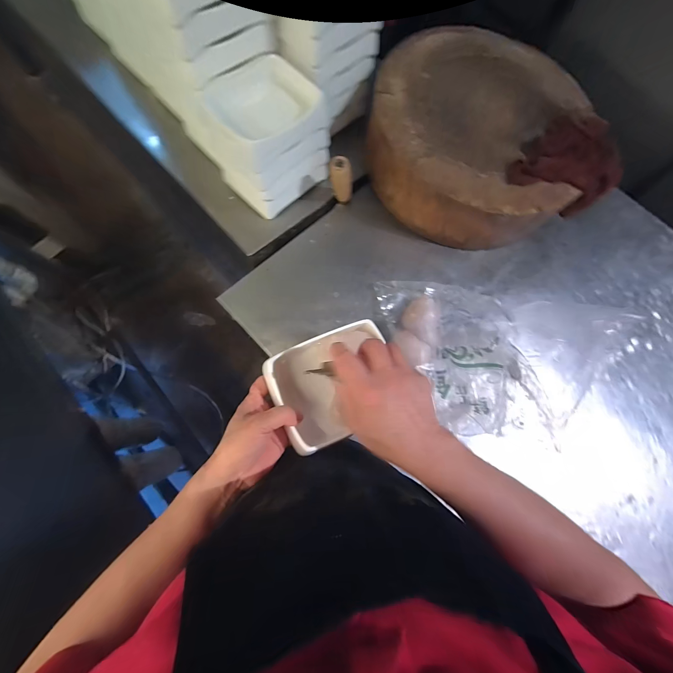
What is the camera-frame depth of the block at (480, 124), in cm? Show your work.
Edges: (370, 114), (595, 114)
Real span parallel to the image plane ≈ 42.4 cm
Span in the image = 595 - 370 = 225 px
Focal length ≈ 290 px
Depth = focal length · real span / span in the image = 290 · 42.4 / 225 = 54.6 cm
